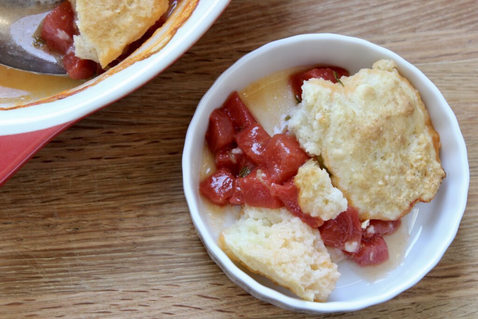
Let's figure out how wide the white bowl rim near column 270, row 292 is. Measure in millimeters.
118
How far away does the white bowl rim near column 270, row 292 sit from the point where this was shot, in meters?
0.287
